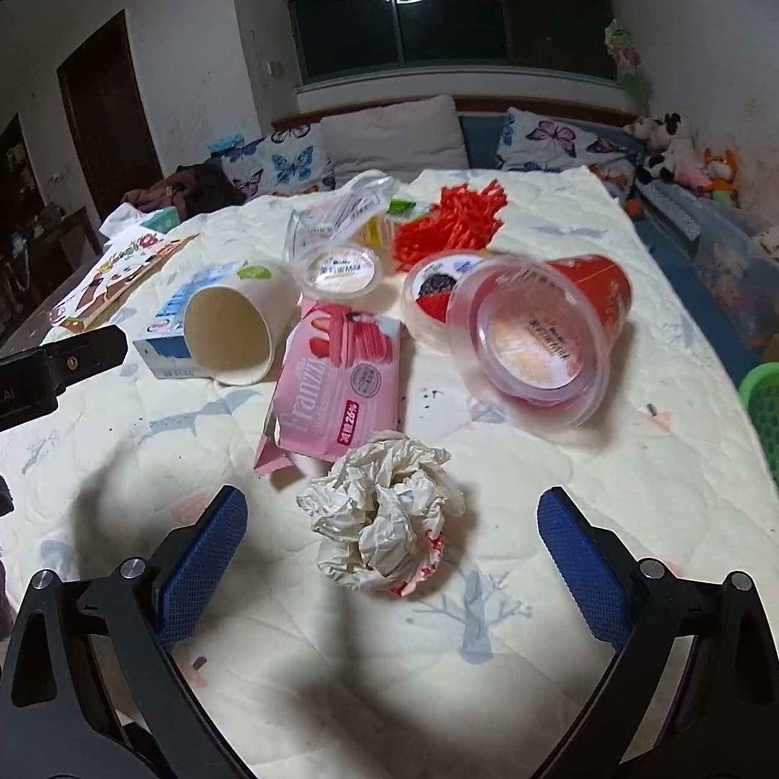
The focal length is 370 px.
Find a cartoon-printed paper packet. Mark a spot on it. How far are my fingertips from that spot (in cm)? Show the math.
Where the fingertips would meet: pixel (394, 488), depth ≈ 12.9 cm
Cartoon-printed paper packet: pixel (337, 388), depth ≈ 18.2 cm
Forward = object depth − fingertip depth = 18.2 − 12.9 = 5.3 cm
Right of the fingertips ≈ -2.8 cm
Down from the fingertips ≈ -3.6 cm
Distance = √(forward² + right² + down²) = √(5.3² + (-2.8)² + (-3.6)²) = 7.0 cm
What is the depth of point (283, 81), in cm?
162.7
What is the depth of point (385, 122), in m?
1.27
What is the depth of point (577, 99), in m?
1.49
